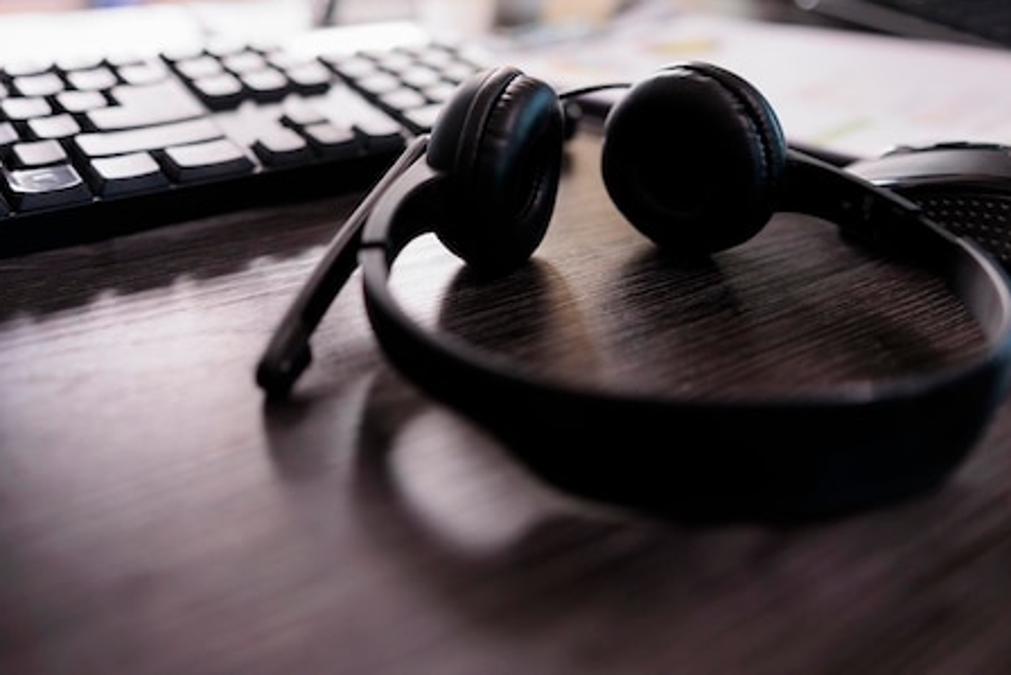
How much more remote from the camera is the white paper sheet seen at 874,82 than the surface at 312,132? Tell me briefly.
=> Looks like 13.1 cm.
What's nearer the camera in this picture, the surface at 44,335 or the surface at 734,459? Tell me briefly.
=> The surface at 734,459, it seems.
What distance separates the padded ear cushion seen at 497,168 from the camera? Tell me briefly.
=> I'd estimate 37.2 cm.
depth from camera for the surface at 44,308
Tell me briefly.
=> It's roughly 38.3 cm from the lens.
Find the distance between the white paper sheet seen at 874,82 and the padded ear cushion seen at 497,168. Tell me briefly.
=> ~27.9 cm
Tell me how far it is between the surface at 312,132 and the surface at 44,335. Tell me briefly.
=> Around 12.6 cm.
Report the point-to-point distance between the surface at 734,459 and the surface at 44,308. Tell me briefly.
=> Looks like 20.6 cm.
